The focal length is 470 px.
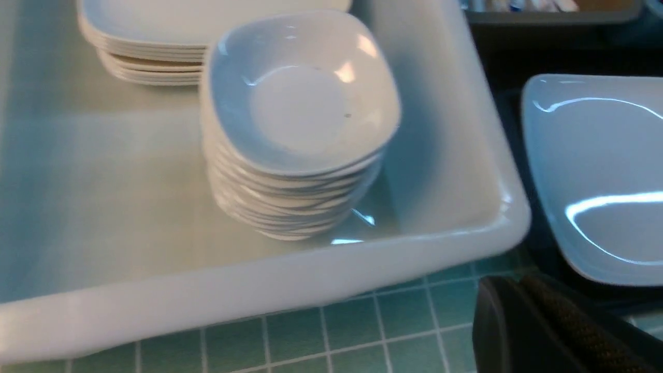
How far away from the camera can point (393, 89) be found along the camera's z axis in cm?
31.5

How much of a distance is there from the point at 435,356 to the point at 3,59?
0.470 meters

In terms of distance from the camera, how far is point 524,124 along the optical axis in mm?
483

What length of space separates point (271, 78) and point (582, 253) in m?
0.323

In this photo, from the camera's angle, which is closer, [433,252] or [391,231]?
[433,252]

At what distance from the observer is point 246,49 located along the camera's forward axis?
0.316 m

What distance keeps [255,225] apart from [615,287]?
330 millimetres

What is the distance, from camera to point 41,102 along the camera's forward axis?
16.81 inches

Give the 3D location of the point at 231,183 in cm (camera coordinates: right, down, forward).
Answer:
(-6.8, -0.6, 31.2)

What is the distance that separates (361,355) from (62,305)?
229 mm

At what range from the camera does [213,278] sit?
9.83 inches

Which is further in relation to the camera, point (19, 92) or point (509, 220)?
point (19, 92)

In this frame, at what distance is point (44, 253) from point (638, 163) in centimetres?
57.3

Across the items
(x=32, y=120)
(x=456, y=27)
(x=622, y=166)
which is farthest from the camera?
(x=622, y=166)

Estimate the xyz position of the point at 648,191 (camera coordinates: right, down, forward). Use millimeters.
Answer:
(326, 0, 486)

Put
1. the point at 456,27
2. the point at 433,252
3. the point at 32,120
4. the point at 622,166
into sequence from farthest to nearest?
the point at 622,166
the point at 32,120
the point at 456,27
the point at 433,252

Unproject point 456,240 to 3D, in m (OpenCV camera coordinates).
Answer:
(0.073, 0.029, 0.278)

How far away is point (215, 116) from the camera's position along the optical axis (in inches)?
11.37

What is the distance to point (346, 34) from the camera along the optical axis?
33.0 cm

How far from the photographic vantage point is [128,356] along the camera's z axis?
35.4cm

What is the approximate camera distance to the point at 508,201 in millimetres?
295

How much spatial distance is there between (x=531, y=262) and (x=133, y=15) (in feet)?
1.358

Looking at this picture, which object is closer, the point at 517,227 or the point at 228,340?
the point at 517,227
